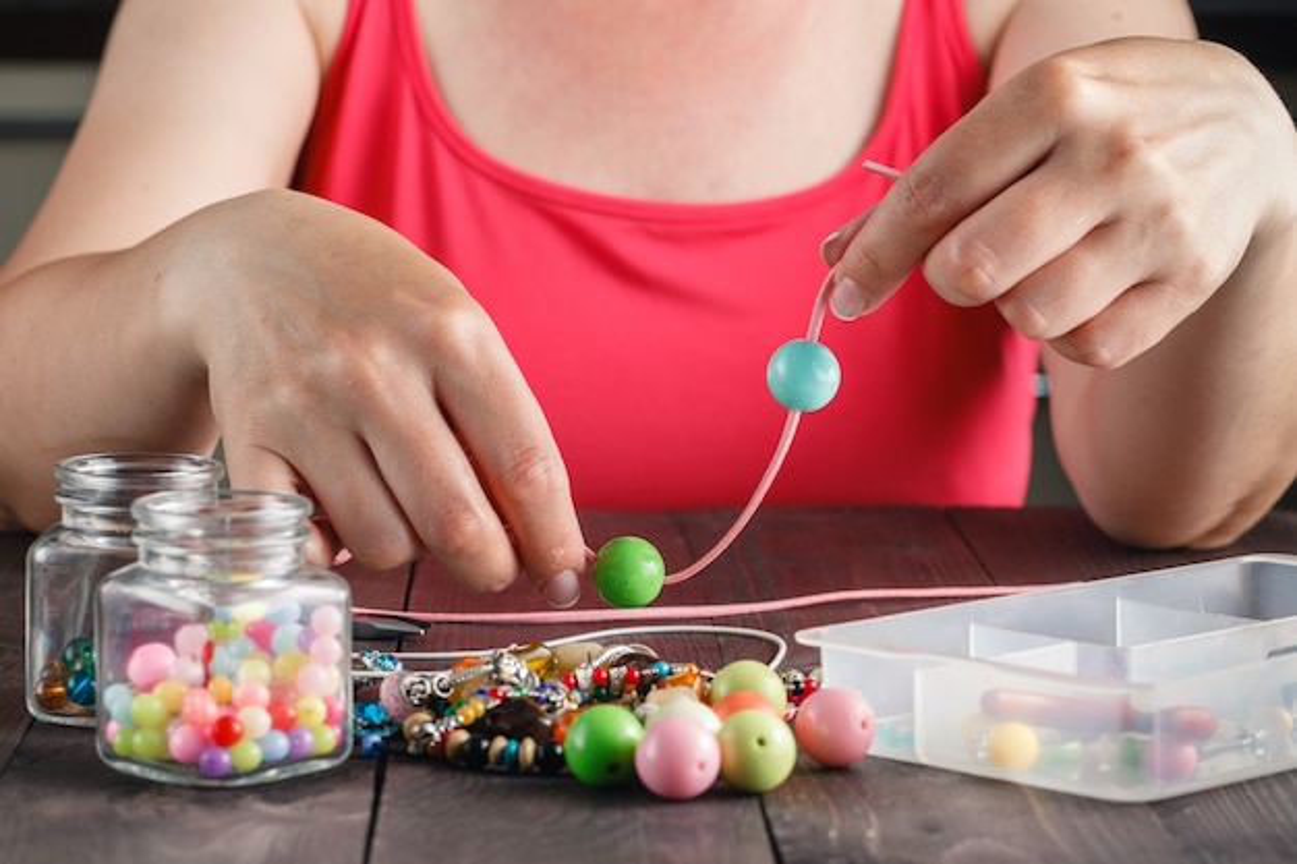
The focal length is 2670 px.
The distance from the jar with colorful beads located at [222, 645] to the beading string located at [724, 545] is 17.5cm.
Along the camera's viewing axis, the pink bead located at [678, 759] is 62.7cm out.
Of the jar with colorful beads located at [222, 645] and the beading string located at [724, 545], the lower depth value goes to the jar with colorful beads.
As far as I can tell, the spot at pixel [212, 599] is 65.0cm from the camera.
In this image, the depth of the spot at pixel [373, 481] is roughly 72.6cm.
The distance between the lens and the spot at pixel [257, 686] is 64.6cm.
The image puts the spot at pixel [355, 402] at a depth of 71.7cm.
